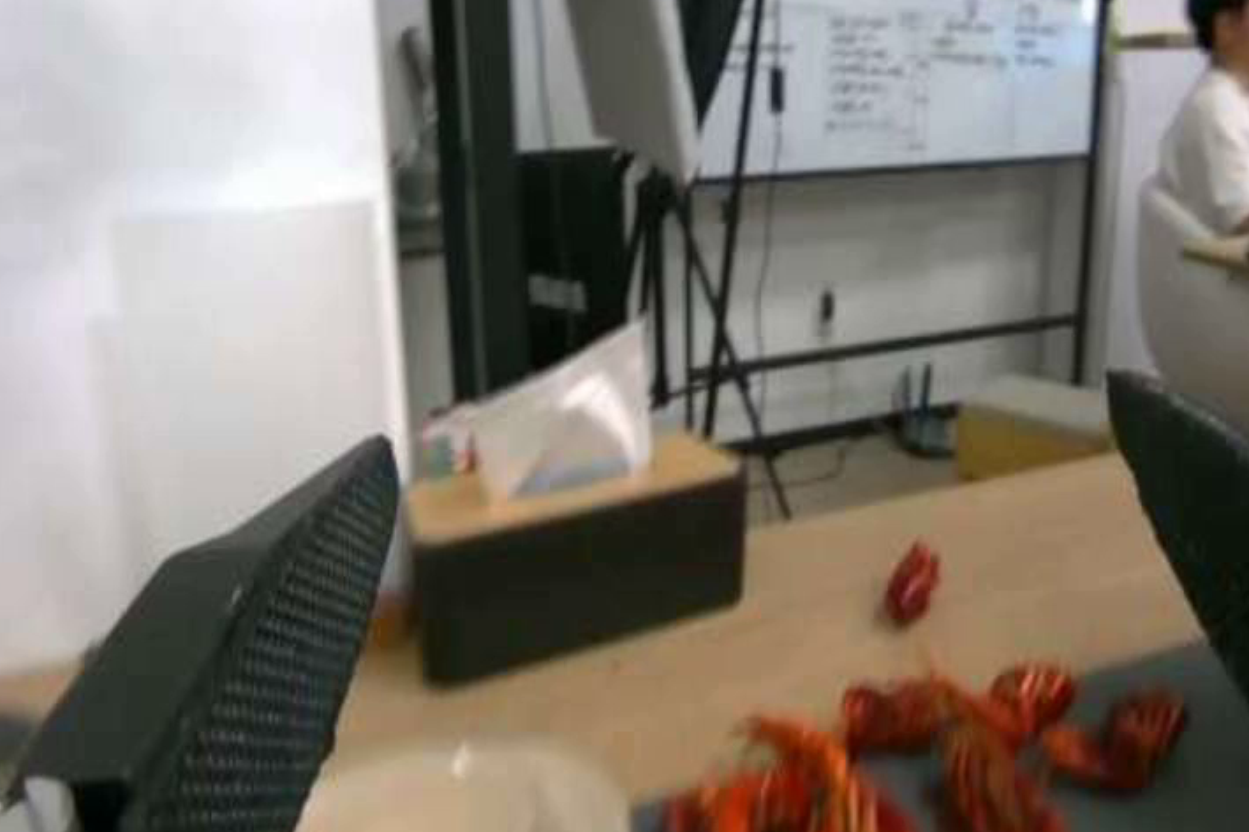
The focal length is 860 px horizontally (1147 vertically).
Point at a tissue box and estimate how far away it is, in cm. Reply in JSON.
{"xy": [532, 577], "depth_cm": 54.1}
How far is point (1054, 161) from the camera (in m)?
3.03
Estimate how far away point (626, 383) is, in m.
0.59
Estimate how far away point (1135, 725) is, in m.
0.45
